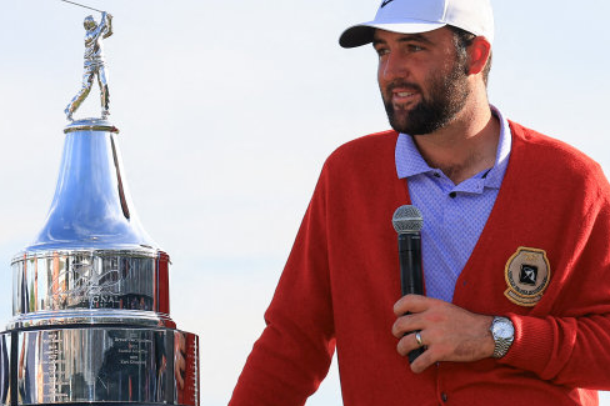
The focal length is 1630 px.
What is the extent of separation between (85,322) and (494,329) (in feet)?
3.36

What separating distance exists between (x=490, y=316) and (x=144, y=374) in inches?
35.2

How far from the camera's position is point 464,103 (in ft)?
14.7

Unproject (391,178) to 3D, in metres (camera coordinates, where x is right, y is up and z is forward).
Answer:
(0.24, 0.07, 4.60)

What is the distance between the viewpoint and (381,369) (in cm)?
439

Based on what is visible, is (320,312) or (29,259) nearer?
(29,259)

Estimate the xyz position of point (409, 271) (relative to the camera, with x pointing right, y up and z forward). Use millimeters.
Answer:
(266, -175, 4150)

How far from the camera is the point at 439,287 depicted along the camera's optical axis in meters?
4.42

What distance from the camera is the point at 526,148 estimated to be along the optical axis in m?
4.55

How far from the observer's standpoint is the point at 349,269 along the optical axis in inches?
179

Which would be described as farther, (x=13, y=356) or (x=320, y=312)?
(x=320, y=312)

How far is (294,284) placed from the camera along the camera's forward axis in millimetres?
4738

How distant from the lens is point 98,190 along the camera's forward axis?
408 centimetres

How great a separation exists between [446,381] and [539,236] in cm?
47

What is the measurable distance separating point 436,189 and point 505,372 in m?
0.58

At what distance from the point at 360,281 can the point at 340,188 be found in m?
0.33

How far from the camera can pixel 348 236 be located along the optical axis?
181 inches

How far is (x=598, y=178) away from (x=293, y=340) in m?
0.98

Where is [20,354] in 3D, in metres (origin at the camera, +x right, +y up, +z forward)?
(-0.68, -0.36, 3.89)

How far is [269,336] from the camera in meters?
4.70
